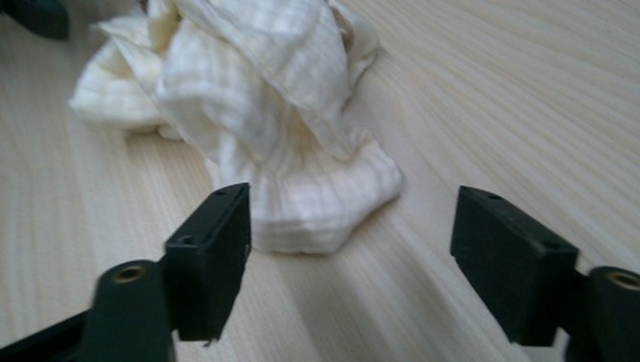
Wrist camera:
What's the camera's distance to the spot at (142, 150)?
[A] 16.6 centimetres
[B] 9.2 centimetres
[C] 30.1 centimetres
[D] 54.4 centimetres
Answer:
[A]
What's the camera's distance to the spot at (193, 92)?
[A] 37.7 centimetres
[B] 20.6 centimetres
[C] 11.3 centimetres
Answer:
[C]
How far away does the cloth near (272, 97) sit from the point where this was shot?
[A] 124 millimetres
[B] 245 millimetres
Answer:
[A]
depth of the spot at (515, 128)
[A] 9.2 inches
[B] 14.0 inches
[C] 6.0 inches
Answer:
[C]
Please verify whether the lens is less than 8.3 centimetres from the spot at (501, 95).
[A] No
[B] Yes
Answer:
[A]
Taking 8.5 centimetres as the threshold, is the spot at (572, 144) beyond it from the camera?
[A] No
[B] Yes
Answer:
[B]
